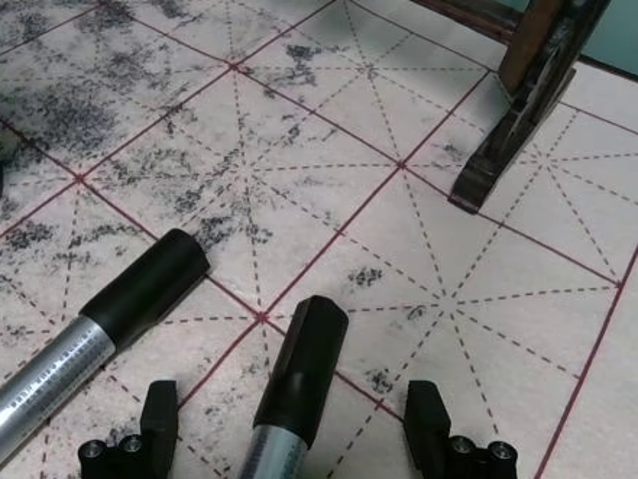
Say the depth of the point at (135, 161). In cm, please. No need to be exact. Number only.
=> 25
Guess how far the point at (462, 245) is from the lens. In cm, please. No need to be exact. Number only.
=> 24
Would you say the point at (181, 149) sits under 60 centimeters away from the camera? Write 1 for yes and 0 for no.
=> 1
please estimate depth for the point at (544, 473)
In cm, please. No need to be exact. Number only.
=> 19
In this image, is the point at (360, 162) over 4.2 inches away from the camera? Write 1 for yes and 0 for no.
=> 1
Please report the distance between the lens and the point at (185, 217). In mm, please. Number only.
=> 231
